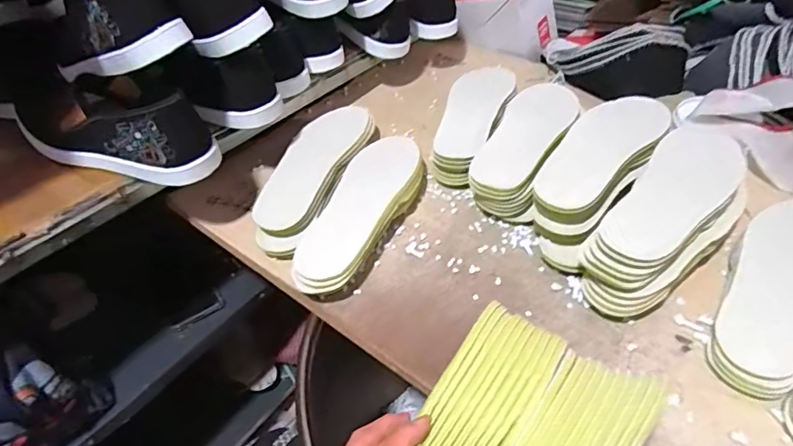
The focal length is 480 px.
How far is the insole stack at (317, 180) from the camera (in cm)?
61.6
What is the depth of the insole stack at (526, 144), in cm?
61.9
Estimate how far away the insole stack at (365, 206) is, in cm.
56.2
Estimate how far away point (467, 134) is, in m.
0.639
